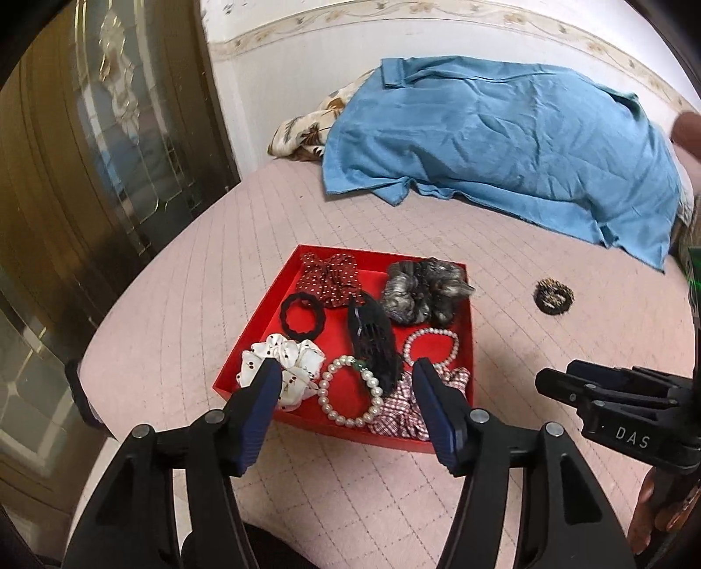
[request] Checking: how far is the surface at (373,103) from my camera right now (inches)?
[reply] 23.1 inches.
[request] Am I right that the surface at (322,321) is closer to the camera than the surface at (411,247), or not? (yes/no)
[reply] Yes.
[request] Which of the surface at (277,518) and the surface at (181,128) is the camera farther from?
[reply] The surface at (181,128).
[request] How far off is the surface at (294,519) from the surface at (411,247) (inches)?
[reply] 15.4 inches.
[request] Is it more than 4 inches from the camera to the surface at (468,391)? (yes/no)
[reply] Yes.
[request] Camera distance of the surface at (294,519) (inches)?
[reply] 6.6 inches.
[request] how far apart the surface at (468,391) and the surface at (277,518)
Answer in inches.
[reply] 8.2 inches.
